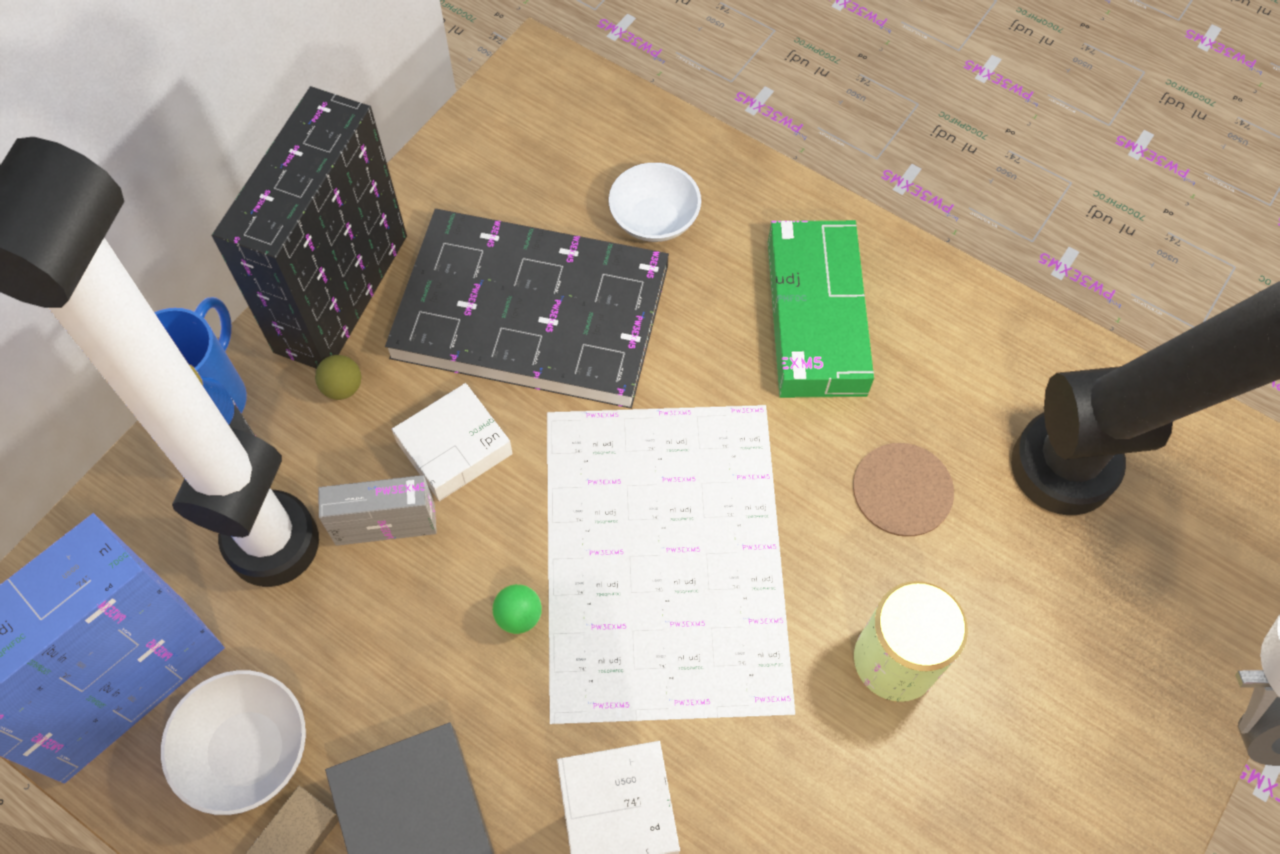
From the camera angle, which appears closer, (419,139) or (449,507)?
(449,507)

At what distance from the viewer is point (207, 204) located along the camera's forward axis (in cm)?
133.9

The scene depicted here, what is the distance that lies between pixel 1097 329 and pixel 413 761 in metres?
0.772

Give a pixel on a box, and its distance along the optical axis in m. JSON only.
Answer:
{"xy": [819, 309], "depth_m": 1.192}

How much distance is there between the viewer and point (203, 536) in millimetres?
1127

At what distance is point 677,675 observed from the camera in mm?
1074

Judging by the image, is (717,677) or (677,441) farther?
(677,441)

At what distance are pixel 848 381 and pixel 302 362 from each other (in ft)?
1.725

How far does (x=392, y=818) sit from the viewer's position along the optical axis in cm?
98.5

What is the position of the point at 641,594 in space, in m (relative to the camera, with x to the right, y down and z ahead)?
(0.001, 0.150, 1.106)

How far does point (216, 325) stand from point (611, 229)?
0.520m

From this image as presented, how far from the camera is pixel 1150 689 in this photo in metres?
1.073

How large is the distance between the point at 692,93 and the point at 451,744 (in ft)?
5.876

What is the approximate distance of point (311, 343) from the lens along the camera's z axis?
1.150 meters

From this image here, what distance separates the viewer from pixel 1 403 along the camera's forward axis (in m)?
1.231

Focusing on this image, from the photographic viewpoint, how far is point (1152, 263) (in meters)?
2.345

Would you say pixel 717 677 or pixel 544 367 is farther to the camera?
pixel 544 367

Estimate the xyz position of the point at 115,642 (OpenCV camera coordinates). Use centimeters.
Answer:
(-39.7, 16.3, 93.7)

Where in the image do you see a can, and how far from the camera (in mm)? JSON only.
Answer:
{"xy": [910, 641], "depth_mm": 976}
